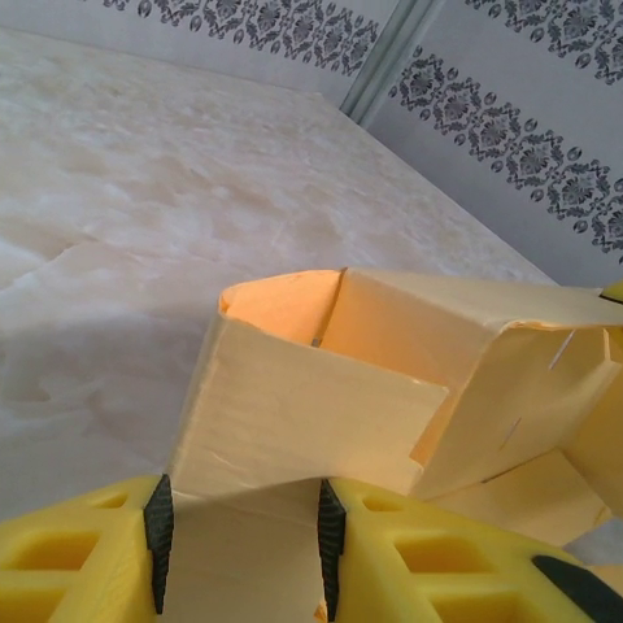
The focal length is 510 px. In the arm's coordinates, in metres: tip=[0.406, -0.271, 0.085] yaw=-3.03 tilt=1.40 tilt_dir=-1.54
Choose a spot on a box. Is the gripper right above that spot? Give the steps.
Box: pixel (316, 403)
Spot straight below the gripper: (246, 502)
Offset right in the image ≈ 0.000 m
Offset up in the image ≈ 0.003 m
Image right, in the arm's axes = (cos(yaw), sin(yaw)) = (cos(-3.03), sin(-3.03)) = (-0.994, -0.111)
Image up, in the arm's axes = (-sin(yaw), cos(yaw)) = (0.111, -0.994)
Move = offset right × image right + offset up × image up = 0.000 × (-0.994, -0.111) + 0.003 × (0.111, -0.994) = (0.000, -0.003) m
New position = tip + move = (0.406, -0.271) + (0.000, -0.003) = (0.406, -0.274) m
Distance to move = √(0.000² + (-0.003)²) = 0.003 m
Lined up (within 0.02 m)? 0.003 < 0.02, so yes
